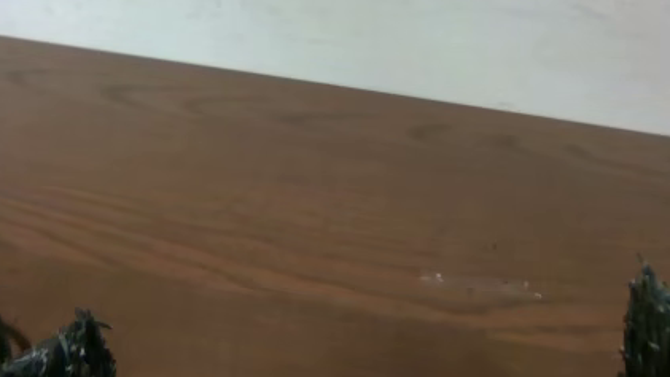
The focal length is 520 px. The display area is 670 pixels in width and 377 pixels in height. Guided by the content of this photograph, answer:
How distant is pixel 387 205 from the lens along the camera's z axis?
0.42 meters

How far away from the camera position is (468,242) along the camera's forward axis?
39.3 centimetres

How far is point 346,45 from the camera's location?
59.0cm

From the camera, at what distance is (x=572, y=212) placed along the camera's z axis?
0.44 metres

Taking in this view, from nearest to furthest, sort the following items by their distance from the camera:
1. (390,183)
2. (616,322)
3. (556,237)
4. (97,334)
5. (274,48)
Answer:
(97,334) → (616,322) → (556,237) → (390,183) → (274,48)

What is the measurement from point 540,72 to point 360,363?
1.374 ft

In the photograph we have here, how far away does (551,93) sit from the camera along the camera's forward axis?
580 millimetres

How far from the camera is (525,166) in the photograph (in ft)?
1.63

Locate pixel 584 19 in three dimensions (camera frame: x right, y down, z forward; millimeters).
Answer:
(268, -180, 534)

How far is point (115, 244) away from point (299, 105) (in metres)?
0.27

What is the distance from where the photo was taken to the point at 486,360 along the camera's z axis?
30.4 centimetres

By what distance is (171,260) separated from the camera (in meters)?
0.35

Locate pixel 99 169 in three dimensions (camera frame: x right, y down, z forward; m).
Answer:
(-0.196, -0.016, 0.434)

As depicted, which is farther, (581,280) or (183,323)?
(581,280)

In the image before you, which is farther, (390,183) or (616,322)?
(390,183)

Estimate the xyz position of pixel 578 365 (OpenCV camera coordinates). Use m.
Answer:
(0.145, 0.105, 0.306)

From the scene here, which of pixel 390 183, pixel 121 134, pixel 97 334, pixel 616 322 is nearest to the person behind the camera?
pixel 97 334

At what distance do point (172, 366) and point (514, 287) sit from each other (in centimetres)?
22.6

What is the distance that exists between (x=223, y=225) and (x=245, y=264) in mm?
47

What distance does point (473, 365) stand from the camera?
30.1 cm

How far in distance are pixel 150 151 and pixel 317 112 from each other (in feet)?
0.59

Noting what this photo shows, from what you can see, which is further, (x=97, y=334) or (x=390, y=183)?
(x=390, y=183)

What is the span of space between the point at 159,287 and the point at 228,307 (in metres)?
0.05
